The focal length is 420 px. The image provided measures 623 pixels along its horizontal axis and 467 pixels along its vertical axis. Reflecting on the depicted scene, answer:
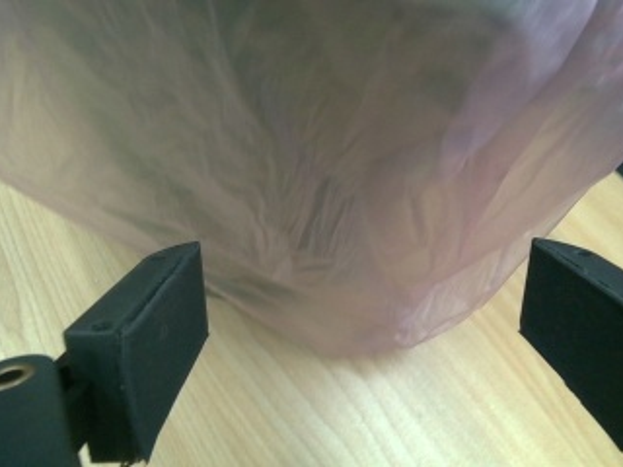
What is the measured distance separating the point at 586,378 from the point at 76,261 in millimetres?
228

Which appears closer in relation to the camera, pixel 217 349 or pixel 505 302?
pixel 217 349

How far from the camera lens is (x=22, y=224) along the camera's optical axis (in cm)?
22.7

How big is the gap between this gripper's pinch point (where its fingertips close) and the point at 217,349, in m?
0.134

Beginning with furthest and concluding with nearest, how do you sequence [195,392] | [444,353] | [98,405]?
1. [444,353]
2. [195,392]
3. [98,405]

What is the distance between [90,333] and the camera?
6.2 cm

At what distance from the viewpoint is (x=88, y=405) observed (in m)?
0.063

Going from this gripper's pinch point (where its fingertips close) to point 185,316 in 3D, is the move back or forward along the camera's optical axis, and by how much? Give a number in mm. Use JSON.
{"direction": "back", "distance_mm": 28}

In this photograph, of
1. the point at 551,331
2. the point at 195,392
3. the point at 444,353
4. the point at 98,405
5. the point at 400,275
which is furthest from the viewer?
the point at 444,353

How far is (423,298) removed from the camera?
0.195 meters

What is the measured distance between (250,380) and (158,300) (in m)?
0.155

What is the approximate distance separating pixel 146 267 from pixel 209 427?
0.143 metres

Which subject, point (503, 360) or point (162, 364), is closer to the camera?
point (162, 364)

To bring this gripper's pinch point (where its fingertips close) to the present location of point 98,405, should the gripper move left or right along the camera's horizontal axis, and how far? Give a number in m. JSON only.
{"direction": "left", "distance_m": 0.046}

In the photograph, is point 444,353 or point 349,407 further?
point 444,353

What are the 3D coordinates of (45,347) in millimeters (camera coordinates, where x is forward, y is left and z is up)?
(200, 123, -53)

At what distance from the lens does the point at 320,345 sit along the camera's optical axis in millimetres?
230

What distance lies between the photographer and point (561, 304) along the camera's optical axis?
0.081m

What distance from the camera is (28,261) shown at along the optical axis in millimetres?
218

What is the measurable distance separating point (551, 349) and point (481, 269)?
0.116 metres

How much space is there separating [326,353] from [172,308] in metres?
0.165

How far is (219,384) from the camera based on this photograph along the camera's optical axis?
210mm

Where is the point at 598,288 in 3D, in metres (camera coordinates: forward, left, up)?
(0.071, -0.050, -0.010)

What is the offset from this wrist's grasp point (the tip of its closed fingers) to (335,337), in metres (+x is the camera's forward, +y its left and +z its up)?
(0.108, 0.001, -0.048)

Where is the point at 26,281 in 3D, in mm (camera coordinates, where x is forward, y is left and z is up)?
(213, 140, -24)

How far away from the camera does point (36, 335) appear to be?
202 mm

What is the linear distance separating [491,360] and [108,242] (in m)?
0.234
